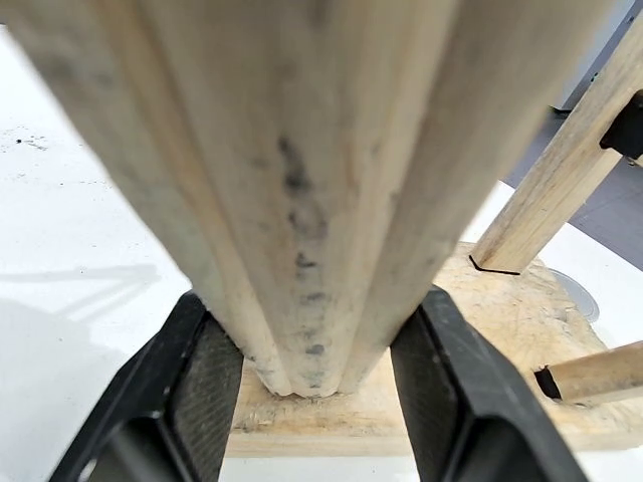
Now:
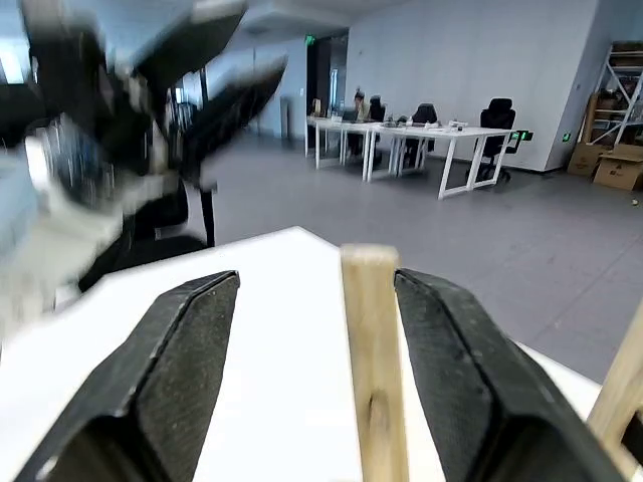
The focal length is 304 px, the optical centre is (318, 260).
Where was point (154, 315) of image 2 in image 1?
on the gripper
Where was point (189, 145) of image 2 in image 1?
out of view
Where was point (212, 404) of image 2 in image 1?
on the gripper
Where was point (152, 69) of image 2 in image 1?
out of view
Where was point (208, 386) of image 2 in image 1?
on the gripper
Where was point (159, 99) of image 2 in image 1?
out of view
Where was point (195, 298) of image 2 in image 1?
on the gripper
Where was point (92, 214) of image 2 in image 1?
out of view
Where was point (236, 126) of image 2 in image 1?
out of view
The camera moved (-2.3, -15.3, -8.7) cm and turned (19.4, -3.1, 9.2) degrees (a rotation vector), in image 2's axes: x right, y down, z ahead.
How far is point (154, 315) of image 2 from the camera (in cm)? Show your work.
In image 1: it moves with the camera, so can't triangulate
Depth by eye ≈ 6.7 cm
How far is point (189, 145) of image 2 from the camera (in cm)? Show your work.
In image 1: out of view, so can't triangulate
Depth by eye ≈ 19.5 cm
